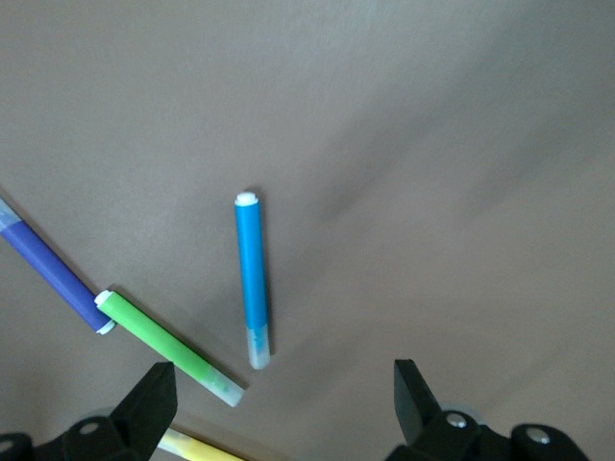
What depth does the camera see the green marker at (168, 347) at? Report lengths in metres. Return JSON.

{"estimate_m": 0.275}

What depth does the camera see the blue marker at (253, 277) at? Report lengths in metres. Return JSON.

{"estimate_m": 0.257}

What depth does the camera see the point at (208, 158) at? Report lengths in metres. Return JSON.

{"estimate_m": 0.245}

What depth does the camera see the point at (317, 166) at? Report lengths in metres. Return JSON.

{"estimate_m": 0.247}

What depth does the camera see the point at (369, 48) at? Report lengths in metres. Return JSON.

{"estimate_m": 0.224}

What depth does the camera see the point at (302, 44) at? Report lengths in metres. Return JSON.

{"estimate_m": 0.223}

